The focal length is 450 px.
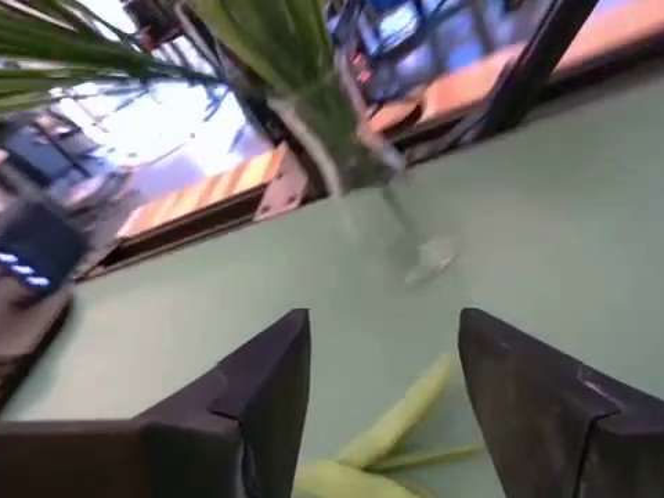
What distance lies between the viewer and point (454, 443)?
0.664 ft

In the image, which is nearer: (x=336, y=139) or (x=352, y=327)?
(x=336, y=139)

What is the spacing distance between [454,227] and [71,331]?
1.377ft

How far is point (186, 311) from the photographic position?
0.395 meters

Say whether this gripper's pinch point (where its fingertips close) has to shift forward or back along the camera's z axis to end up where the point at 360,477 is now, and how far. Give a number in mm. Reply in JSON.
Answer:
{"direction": "forward", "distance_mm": 97}

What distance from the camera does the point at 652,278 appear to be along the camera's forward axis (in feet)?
0.677

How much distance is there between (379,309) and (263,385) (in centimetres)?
22.0

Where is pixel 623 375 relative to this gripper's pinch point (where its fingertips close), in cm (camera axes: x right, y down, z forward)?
(11.1, 3.4, 7.6)

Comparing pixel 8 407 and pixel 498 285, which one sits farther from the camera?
pixel 8 407

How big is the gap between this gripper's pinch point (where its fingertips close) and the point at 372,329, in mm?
168

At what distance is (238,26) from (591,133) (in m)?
0.231

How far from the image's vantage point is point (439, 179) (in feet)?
1.105

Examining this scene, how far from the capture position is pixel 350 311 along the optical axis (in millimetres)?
294

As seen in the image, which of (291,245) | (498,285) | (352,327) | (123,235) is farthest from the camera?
(123,235)

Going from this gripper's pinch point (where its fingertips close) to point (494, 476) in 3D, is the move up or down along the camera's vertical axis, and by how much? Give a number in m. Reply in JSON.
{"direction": "down", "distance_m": 0.076}

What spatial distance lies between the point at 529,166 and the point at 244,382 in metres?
0.283

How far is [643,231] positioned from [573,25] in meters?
0.139

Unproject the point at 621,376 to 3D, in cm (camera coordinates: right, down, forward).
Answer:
(12.3, 5.4, 18.5)

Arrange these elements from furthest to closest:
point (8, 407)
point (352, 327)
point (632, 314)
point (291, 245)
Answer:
1. point (8, 407)
2. point (291, 245)
3. point (352, 327)
4. point (632, 314)

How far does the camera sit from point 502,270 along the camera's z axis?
25.4 centimetres

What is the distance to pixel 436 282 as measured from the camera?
0.897 feet

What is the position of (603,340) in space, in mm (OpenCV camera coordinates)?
(124, 42, 199)

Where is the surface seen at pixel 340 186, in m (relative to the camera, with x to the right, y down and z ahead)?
(0.005, -0.036, 0.260)

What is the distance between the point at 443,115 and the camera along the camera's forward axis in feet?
1.272

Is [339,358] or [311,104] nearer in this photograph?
[311,104]

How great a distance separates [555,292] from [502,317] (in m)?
0.029

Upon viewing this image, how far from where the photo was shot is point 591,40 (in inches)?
13.60
